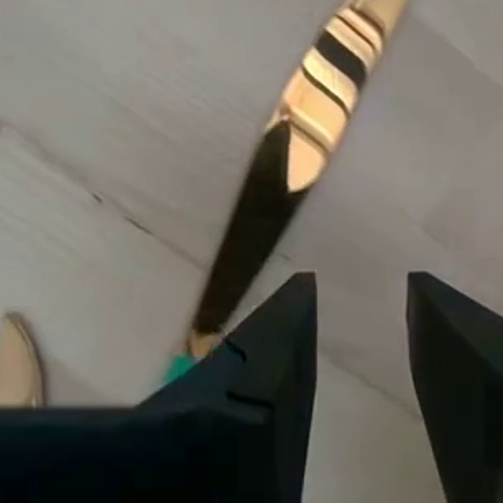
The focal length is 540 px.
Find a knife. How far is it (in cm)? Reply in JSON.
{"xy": [308, 124], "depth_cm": 15.5}
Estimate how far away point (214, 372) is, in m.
0.065
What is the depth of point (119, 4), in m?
0.148
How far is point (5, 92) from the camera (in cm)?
14.7
